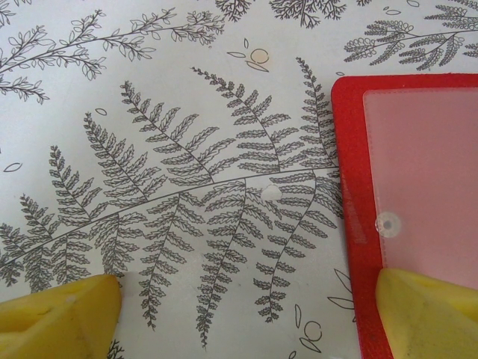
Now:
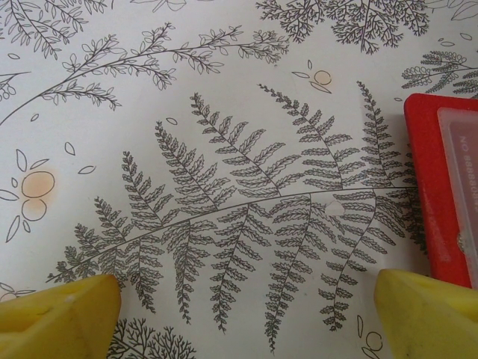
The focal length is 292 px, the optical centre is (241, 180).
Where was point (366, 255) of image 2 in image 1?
[305, 240]
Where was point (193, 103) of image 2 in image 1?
[123, 92]
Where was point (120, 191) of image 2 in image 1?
[47, 188]
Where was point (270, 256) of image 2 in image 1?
[202, 247]
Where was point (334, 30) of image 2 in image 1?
[272, 5]
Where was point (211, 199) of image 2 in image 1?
[141, 190]
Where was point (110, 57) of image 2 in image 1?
[38, 49]
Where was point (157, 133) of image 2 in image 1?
[86, 125]
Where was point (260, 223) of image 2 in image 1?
[191, 212]
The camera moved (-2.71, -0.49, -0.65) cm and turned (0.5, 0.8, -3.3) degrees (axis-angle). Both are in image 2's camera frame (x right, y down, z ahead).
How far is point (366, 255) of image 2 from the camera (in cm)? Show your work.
Same point in image 1: (305, 240)
Lens distortion: small
With the camera's turn undone = (305, 240) rotated by (-0.5, -0.8, 3.3) degrees = (297, 246)
Shift in x = 297 − 366 = -69 px
Pixels from centre = 297 − 241 = 56 px
Depth = (focal length × move right − pixels from centre × move ahead) / shift = (292 × (-2.71) − 56 × (-0.65)) / (-69) = (-791.32 − (-36.4)) / (-69) = -754.92 / (-69) = 10.9 cm
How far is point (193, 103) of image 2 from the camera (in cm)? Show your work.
Same point in image 1: (123, 92)
Lens distortion: small
With the camera's turn undone = (123, 92) rotated by (-0.5, -0.8, 3.3) degrees = (124, 88)
Shift in x = 124 − 193 = -69 px
Pixels from centre = 124 − 241 = -117 px
Depth = (focal length × move right − pixels from centre × move ahead) / shift = (292 × (-2.71) − (-117) × (-0.65)) / (-69) = (-791.32 − 76.05) / (-69) = -867.37 / (-69) = 12.6 cm
